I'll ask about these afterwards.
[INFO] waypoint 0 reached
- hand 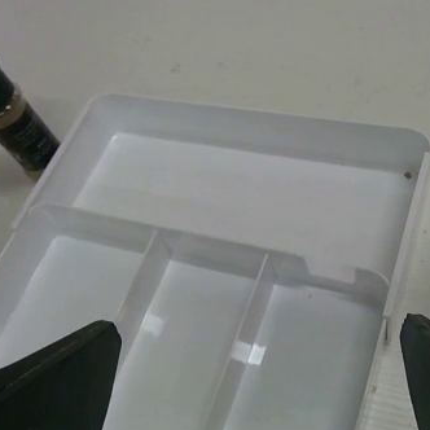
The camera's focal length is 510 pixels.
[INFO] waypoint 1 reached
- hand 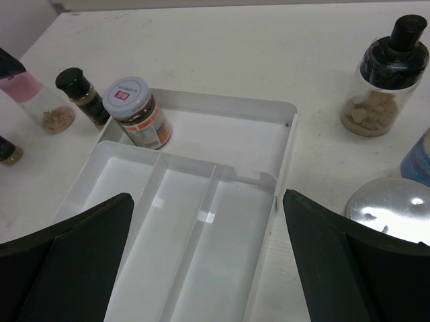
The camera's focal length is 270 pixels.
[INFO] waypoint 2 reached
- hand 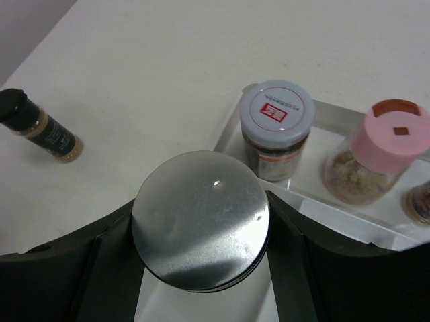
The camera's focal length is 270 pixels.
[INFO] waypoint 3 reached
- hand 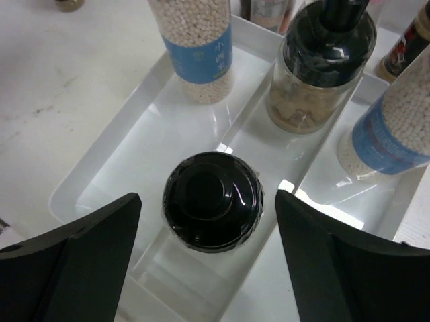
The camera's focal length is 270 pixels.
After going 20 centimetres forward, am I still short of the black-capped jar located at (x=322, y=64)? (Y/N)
N.
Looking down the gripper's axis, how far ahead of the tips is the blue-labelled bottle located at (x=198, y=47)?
Roughly 11.7 centimetres.
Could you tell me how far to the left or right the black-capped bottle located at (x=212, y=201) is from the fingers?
Right 0.3 centimetres.
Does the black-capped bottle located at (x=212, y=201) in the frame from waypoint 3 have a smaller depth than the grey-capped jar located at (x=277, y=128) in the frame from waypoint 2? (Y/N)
Y.
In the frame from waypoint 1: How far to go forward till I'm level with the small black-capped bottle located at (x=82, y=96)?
Roughly 23.9 centimetres.
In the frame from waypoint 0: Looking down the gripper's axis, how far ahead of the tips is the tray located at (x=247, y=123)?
Roughly 24.6 centimetres.
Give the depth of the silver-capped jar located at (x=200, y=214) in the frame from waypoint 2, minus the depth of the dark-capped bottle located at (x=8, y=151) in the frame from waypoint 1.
-33.2 centimetres.
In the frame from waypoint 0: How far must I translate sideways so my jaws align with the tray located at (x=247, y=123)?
Left 1.4 centimetres.
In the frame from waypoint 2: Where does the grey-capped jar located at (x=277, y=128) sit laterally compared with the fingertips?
Right 5.4 centimetres.
